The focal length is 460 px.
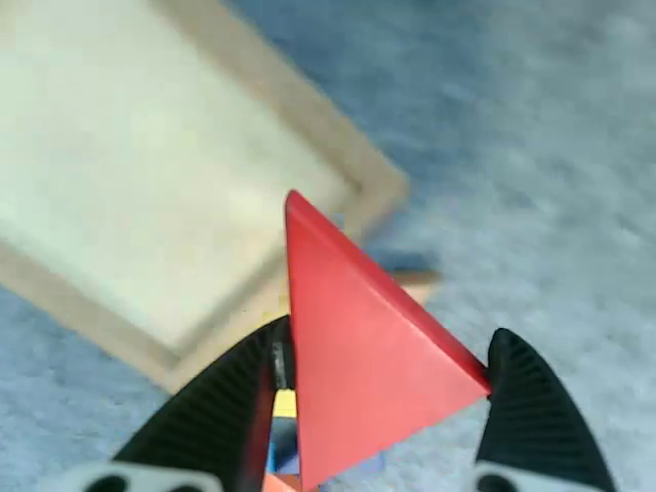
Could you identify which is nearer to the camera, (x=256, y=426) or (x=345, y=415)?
(x=256, y=426)

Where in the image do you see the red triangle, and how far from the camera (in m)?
(355, 349), 0.106 m

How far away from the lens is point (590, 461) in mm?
76

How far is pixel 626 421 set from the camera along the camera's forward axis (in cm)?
18.4

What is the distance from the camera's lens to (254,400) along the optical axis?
0.303 feet

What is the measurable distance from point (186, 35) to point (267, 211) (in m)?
0.054

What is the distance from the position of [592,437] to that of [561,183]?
0.083m

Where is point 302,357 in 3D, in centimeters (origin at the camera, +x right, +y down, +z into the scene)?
(-0.9, 2.6, 11.0)

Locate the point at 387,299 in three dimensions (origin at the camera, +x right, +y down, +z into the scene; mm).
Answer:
(10, 11, 99)

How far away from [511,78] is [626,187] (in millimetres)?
50

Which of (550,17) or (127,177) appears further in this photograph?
(127,177)

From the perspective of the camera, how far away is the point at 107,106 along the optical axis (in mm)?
133

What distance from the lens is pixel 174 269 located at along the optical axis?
0.159 metres

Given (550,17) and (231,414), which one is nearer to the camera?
(231,414)

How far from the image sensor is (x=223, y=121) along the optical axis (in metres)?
0.134

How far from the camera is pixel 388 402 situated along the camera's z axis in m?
0.111

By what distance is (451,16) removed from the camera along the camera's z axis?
12.1cm

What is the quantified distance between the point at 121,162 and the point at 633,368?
191 mm
